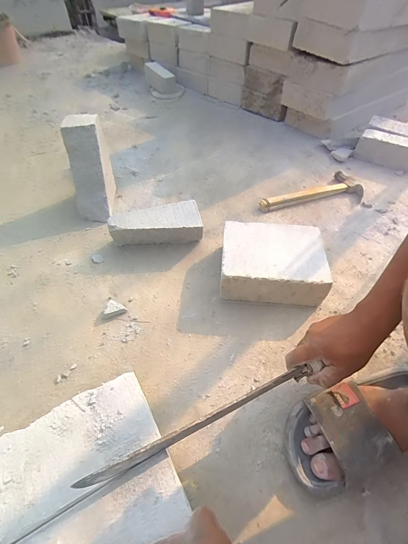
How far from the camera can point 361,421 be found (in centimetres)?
35.5

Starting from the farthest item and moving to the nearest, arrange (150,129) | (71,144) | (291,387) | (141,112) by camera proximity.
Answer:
1. (141,112)
2. (150,129)
3. (71,144)
4. (291,387)

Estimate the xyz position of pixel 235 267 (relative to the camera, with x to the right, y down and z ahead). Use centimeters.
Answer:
(5.7, -0.8, 50.5)

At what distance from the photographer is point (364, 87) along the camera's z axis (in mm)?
995

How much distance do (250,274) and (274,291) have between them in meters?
0.059

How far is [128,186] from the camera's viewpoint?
0.815 m

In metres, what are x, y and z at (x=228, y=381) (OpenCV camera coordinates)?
(0.040, 0.180, 0.449)

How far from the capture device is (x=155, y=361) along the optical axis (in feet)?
1.544

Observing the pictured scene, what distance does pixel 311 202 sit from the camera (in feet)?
2.510

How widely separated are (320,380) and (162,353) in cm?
25.6

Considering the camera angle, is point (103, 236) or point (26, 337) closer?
point (26, 337)

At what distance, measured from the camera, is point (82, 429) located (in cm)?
33.4

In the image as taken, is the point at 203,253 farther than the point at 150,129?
No

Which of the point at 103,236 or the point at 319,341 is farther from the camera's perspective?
the point at 103,236

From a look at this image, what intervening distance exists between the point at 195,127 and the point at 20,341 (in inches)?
40.96

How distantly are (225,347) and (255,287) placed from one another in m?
0.121

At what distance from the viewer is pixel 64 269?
60.9 centimetres

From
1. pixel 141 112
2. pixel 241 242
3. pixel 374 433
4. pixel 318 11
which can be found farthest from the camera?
pixel 141 112

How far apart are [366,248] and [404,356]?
27.4cm

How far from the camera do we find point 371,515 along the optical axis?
1.139 ft

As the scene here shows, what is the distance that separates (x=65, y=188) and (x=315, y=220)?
2.419 feet

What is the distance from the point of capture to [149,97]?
4.453ft

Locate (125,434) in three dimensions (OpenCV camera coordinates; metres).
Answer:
(-0.095, 0.197, 0.330)
